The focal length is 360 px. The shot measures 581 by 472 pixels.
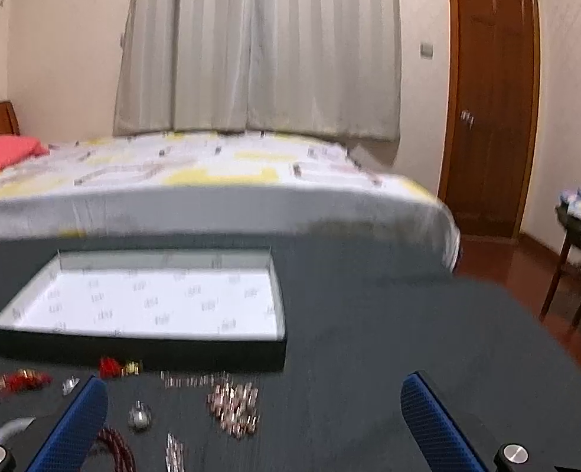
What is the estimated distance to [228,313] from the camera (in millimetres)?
402

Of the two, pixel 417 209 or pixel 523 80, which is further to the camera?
pixel 523 80

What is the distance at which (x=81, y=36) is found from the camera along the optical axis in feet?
5.745

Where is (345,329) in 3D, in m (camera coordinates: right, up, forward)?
(0.062, -0.102, 0.390)

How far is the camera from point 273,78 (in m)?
1.890

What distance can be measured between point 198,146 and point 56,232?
849mm

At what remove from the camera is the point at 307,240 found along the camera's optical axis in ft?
2.219

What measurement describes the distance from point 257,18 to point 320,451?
6.915 ft

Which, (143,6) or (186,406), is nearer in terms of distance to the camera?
(186,406)

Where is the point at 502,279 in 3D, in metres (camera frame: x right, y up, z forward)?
(1.228, -0.214, 1.819)

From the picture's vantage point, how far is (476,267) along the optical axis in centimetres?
194.7

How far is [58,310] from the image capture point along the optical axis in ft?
1.230

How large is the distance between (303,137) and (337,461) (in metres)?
1.947

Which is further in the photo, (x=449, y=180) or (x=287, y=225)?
(x=449, y=180)

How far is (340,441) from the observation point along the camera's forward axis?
24.3 cm

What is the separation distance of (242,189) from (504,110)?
7.441 ft

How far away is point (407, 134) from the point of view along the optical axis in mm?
2133

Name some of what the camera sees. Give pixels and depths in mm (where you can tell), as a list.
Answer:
- tray (136, 348): 297 mm
- brown door (491, 106): 2088 mm
- dark red bead bracelet (106, 471)
- bed (130, 199): 699 mm
- silver brooch (176, 457): 216 mm
